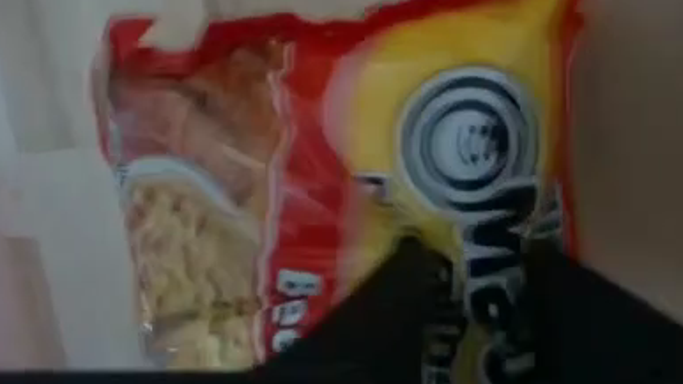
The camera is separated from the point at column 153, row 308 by 5.0 in.
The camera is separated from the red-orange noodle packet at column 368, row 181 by 3.7 in.
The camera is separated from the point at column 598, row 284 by 3.1 in.
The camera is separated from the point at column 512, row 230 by 3.3 in.
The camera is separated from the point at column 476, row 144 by 3.3 in.
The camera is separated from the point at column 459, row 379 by 3.5 in.
